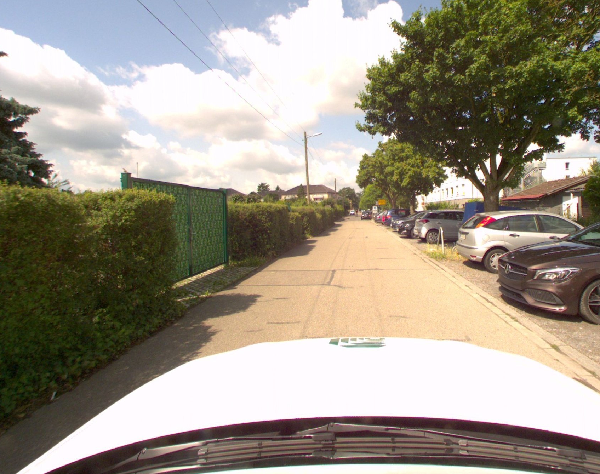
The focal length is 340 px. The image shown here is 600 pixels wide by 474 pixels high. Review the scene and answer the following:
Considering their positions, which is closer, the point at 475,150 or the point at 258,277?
the point at 258,277

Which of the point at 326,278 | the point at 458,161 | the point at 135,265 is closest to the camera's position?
the point at 135,265

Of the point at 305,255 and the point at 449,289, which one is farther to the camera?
the point at 305,255

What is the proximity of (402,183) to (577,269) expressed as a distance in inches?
777

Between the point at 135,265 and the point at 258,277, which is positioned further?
the point at 258,277

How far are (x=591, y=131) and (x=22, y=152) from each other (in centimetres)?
2190

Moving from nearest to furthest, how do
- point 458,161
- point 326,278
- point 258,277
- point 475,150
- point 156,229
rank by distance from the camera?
point 156,229 → point 326,278 → point 258,277 → point 475,150 → point 458,161

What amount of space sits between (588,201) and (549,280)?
1206 cm

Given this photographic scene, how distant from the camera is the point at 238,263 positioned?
10270 millimetres

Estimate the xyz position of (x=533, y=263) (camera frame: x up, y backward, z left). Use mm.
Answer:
(-390, -4419, -3283)

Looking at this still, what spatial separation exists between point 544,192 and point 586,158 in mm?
68399

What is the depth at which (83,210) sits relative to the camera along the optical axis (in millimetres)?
3888

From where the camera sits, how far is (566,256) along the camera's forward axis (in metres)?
4.31

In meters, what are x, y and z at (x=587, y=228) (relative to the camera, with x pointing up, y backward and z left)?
(0.11, -5.30, -5.01)

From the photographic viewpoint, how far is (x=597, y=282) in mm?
4048

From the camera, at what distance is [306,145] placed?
26.0m

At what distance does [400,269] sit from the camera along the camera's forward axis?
8.56m

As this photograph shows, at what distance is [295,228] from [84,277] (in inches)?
469

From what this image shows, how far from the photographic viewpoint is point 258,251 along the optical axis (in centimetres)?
1134

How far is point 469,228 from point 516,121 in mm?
5100

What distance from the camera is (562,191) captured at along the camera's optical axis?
17528 millimetres

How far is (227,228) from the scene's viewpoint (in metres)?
10.1

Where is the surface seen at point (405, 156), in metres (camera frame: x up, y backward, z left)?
(5.57, -23.14, -7.57)
